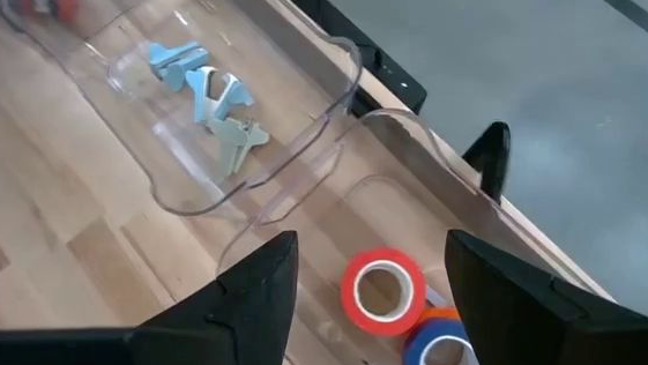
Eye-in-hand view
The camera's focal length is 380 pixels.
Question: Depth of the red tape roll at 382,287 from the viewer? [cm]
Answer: Depth: 31.3 cm.

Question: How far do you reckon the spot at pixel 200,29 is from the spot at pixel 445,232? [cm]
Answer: Estimated: 32.2 cm.

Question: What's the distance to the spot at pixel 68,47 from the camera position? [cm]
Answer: That's 40.1 cm.

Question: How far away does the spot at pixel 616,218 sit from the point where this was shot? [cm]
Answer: It's 112.6 cm away.

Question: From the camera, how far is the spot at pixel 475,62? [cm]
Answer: Depth: 130.0 cm.

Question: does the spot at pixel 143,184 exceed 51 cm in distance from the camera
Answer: no

